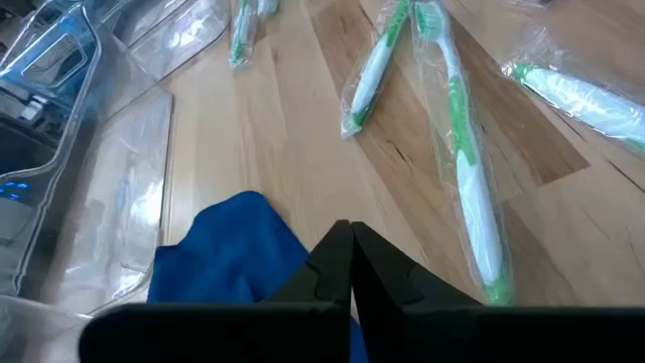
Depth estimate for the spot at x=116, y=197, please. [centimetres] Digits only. 31.7
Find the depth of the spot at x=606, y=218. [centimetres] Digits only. 12.2
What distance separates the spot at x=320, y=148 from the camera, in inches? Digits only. 8.3
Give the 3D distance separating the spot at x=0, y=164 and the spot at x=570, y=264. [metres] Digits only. 0.490
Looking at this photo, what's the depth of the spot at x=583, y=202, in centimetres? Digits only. 12.7
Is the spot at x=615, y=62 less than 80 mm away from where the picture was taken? No
